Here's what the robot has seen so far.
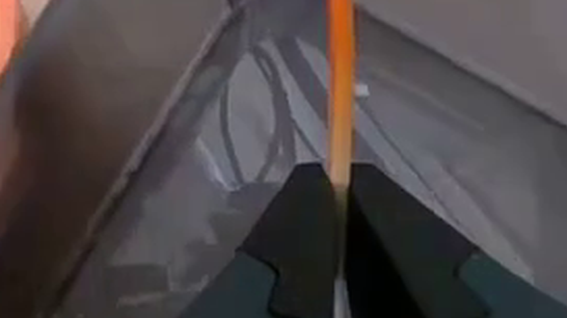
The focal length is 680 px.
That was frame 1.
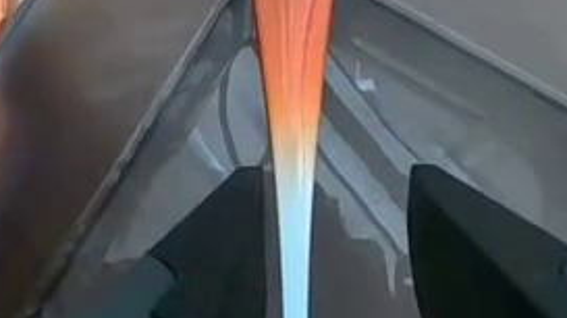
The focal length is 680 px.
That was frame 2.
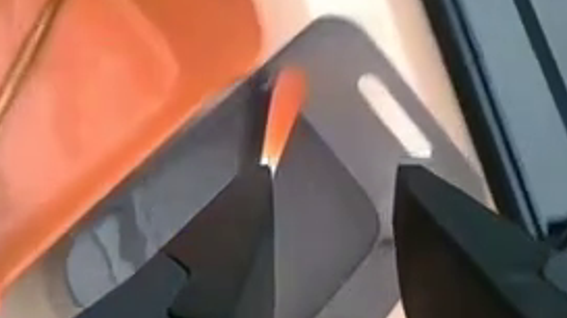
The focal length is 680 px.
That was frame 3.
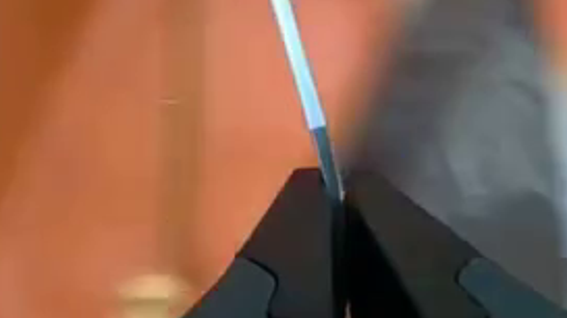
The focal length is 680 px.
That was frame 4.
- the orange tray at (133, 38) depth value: 0.273 metres
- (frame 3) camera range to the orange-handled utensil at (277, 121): 0.379 metres
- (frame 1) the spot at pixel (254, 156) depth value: 0.176 metres
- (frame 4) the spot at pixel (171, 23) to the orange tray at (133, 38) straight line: 0.017 metres
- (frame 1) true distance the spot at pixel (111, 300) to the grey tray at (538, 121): 0.118 metres
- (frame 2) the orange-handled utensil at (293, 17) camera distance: 0.146 metres
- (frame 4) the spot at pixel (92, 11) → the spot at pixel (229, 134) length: 0.081 metres
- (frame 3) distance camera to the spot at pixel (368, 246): 0.408 metres
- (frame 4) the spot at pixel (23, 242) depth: 0.280 metres
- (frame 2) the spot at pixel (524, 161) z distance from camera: 0.170 metres
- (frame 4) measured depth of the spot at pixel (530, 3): 0.228 metres
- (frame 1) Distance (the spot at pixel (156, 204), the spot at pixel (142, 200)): 0.004 metres
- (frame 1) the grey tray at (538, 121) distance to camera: 0.175 metres
